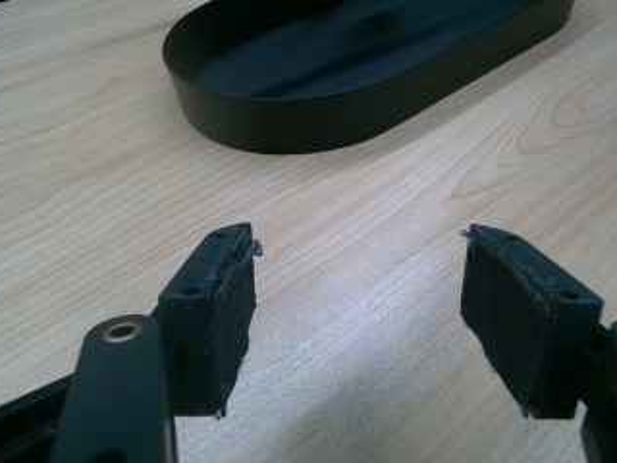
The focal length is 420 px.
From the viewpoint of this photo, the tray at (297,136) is 0.199 meters away.
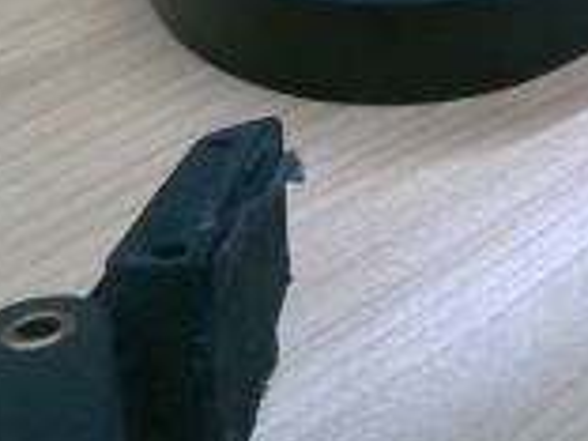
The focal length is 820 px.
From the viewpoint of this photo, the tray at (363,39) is 0.178 meters away.
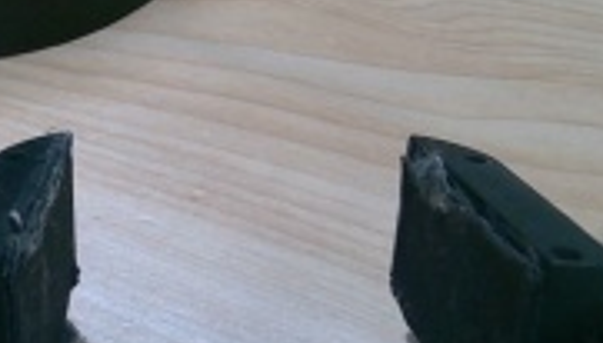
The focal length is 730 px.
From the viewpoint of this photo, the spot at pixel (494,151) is 0.188 meters away.
